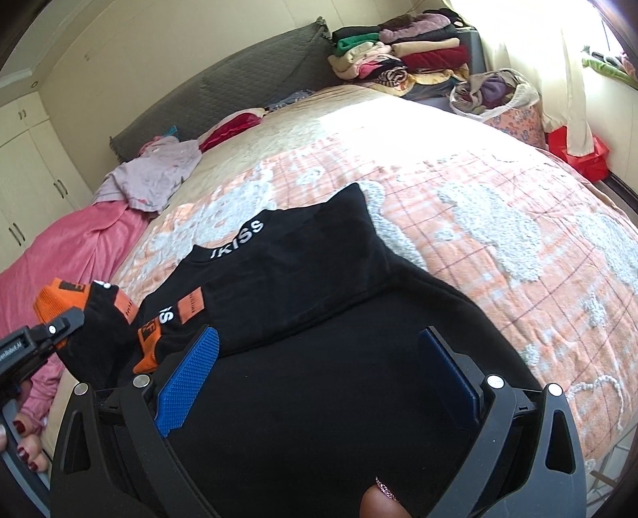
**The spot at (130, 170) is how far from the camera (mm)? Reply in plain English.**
Maybe 779 millimeters.

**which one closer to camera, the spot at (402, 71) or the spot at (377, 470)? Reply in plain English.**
Going with the spot at (377, 470).

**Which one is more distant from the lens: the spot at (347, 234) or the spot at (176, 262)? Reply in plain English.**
The spot at (176, 262) lies farther out.

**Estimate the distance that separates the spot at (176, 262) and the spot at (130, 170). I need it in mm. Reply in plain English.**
About 754 millimeters apart.

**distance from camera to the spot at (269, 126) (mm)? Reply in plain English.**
Roughly 1078 millimeters from the viewpoint.

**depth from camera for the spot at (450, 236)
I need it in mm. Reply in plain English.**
About 229 millimeters from the camera.

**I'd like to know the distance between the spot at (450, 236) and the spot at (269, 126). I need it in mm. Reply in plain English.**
Best guess: 1119 millimeters.

